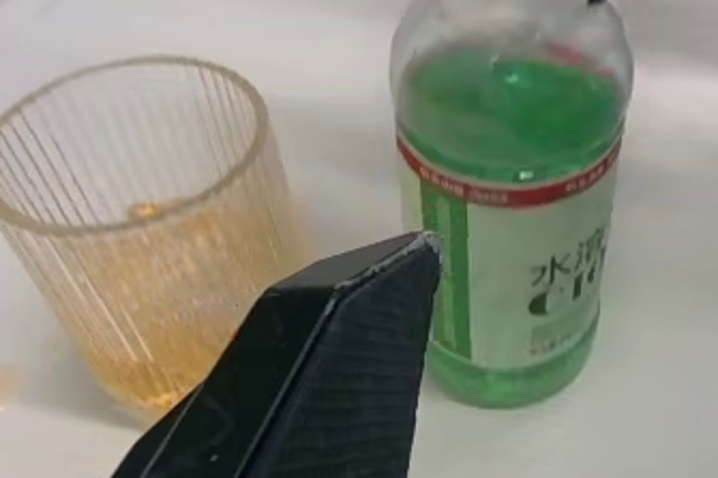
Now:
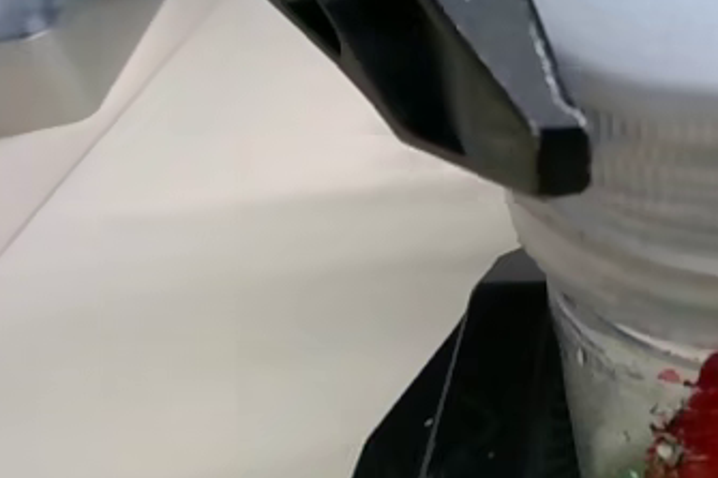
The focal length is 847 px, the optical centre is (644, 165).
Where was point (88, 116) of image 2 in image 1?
out of view
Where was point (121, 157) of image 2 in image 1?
out of view
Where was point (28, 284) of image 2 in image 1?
out of view
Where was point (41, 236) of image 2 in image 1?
out of view
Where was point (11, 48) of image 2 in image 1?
out of view
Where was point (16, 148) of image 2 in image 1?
out of view
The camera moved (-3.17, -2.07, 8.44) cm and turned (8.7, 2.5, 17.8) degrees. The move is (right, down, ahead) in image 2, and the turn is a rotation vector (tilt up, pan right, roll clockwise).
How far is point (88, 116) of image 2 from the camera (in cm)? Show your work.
Match in image 1: out of view, so can't triangulate
Depth by eye: about 47.2 cm
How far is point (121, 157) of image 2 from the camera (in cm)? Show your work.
Match in image 1: out of view, so can't triangulate
Depth by eye: about 43.4 cm
